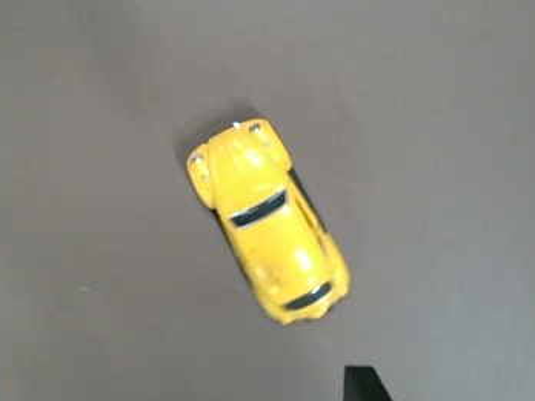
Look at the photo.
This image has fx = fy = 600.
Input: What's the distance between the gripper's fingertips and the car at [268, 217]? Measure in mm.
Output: About 120 mm straight-line.
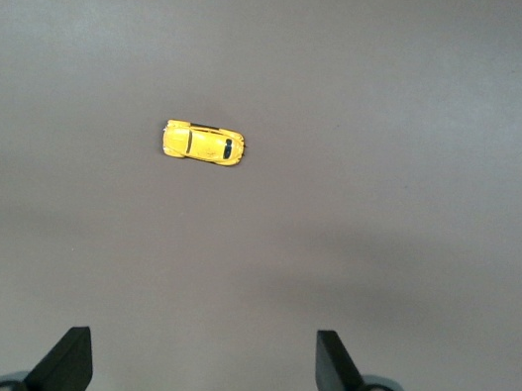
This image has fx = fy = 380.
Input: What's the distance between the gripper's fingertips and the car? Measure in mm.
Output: About 350 mm straight-line.
